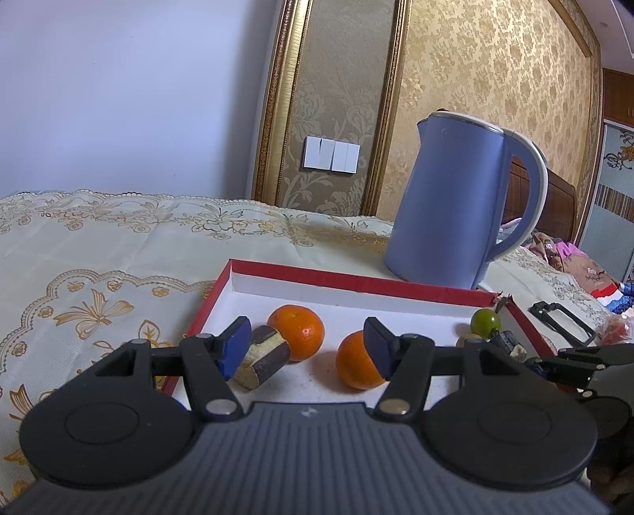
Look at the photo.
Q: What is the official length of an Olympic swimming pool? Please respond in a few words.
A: 50 metres
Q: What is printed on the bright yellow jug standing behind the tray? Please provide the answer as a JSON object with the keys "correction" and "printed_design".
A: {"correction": "The jug is blue rather than bright yellow.", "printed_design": "None is visible; its visible side appears plain."}
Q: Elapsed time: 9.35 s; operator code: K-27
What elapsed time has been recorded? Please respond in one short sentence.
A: The recorded elapsed time is 9.35 s.
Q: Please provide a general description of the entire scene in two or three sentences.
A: A black two-fingered gripper is positioned before a shallow white tray with a red rim, which holds orange and green round fruits and a few other small items. A blue jug stands behind the tray on an embroidered cream cloth. The background shows a pale wall, patterned wallpaper with gold-coloured trim, a set of white switches and a pile of fabric.
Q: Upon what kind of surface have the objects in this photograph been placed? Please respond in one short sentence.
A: The objects rest on a surface covered with a cream cloth bearing gold embroidery.
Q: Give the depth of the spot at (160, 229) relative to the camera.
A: The camera is separated from the spot at (160, 229) by 15.2in.
